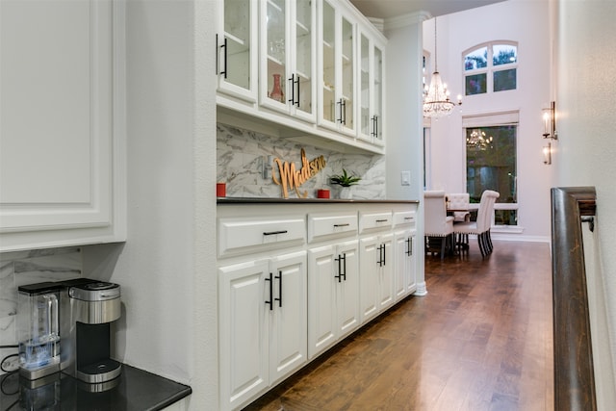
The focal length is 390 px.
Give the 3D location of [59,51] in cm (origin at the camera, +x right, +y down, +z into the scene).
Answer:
(-73, -45, 114)

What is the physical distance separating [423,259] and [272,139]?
2.04m

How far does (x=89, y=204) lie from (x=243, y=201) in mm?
551

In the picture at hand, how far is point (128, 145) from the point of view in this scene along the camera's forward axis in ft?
4.40

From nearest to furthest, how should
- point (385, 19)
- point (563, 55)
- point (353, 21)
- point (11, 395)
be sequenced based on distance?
point (11, 395), point (563, 55), point (353, 21), point (385, 19)

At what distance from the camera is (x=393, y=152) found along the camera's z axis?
153 inches

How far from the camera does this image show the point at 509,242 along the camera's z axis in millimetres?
8344

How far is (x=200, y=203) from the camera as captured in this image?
125 cm

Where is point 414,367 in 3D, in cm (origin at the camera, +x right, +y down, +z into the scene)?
(60, 91, 219)

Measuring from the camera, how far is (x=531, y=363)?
7.34ft

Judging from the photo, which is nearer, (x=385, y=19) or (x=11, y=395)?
(x=11, y=395)

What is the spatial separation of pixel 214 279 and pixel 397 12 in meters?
3.39

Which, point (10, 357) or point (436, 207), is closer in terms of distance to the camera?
point (10, 357)

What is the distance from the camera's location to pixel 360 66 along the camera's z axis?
11.0 ft

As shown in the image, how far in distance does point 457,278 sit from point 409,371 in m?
2.80

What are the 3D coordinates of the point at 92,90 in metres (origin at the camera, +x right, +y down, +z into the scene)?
(-0.68, -0.36, 1.23)

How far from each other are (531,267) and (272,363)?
482 centimetres

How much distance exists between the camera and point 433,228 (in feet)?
19.9

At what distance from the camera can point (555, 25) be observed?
4238mm

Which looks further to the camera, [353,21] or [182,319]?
[353,21]

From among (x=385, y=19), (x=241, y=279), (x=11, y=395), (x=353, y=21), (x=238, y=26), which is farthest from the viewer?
(x=385, y=19)

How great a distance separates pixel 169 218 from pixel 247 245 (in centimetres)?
43

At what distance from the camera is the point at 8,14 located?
1.03m
